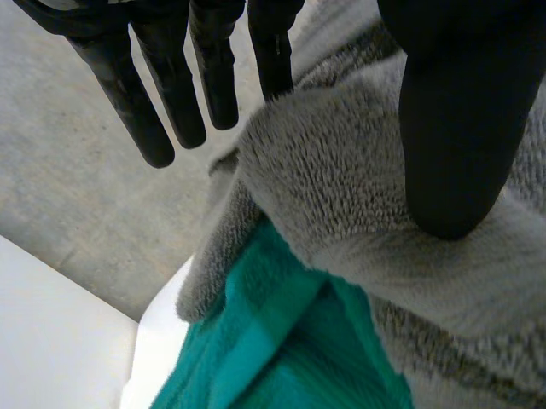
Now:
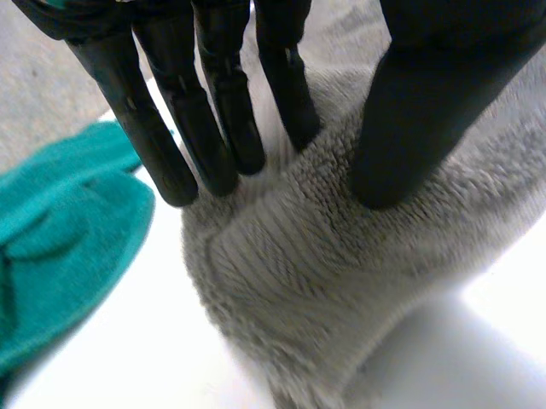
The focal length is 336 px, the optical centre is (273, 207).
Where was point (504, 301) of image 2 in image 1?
out of view
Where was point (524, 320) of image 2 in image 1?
out of view
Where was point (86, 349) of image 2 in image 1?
out of view
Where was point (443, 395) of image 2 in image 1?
out of view
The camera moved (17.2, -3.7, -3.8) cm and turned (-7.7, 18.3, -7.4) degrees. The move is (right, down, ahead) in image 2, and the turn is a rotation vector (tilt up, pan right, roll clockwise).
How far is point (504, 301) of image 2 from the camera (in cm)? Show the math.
Same point in image 1: out of view, so can't triangulate
Estimated depth ≈ 10.7 cm
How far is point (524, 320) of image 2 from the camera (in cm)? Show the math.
Same point in image 1: out of view, so can't triangulate
Estimated depth ≈ 10.2 cm
